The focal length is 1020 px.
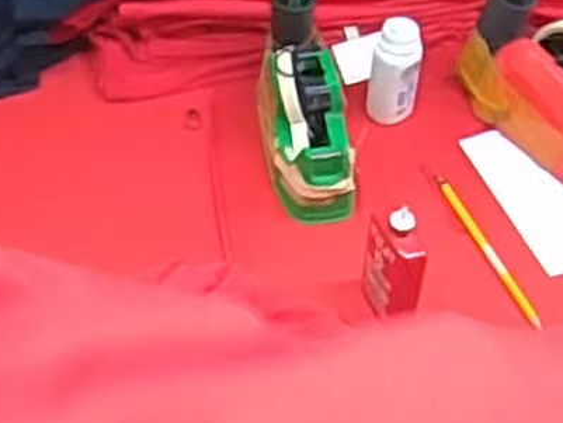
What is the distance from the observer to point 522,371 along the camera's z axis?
818mm

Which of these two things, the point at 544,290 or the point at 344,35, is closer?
the point at 544,290

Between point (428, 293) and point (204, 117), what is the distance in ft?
0.89

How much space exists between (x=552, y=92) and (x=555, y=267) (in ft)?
0.52

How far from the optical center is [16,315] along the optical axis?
0.39 metres

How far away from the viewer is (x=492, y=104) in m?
0.95

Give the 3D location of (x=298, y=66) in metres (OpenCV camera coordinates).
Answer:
(0.015, -0.126, 0.890)

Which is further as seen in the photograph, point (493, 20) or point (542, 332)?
point (493, 20)

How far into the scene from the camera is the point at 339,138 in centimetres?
88.3

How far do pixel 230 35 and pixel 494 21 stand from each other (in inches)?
9.57

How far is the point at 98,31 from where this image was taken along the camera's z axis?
0.98 metres

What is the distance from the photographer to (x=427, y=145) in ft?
3.12

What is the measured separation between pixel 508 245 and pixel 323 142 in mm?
180

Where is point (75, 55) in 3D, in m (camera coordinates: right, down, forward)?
(-0.198, -0.150, 0.980)

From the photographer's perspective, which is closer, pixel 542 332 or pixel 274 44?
pixel 542 332

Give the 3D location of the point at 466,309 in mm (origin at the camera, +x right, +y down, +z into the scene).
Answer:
(152, 80, 840)

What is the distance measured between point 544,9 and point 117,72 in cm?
42.7

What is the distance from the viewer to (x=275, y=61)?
88.1 centimetres

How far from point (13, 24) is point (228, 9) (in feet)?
0.64

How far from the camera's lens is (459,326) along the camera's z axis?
835 mm

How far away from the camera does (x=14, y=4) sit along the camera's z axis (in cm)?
90.8
